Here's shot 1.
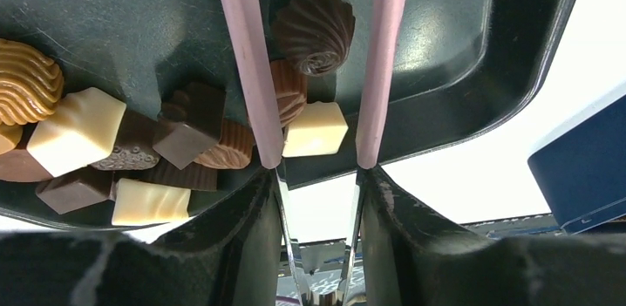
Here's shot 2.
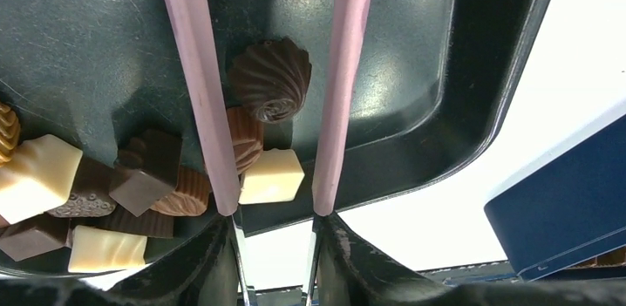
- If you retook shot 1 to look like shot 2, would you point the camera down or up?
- Up.
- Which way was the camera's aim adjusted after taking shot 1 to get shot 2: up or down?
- Up.
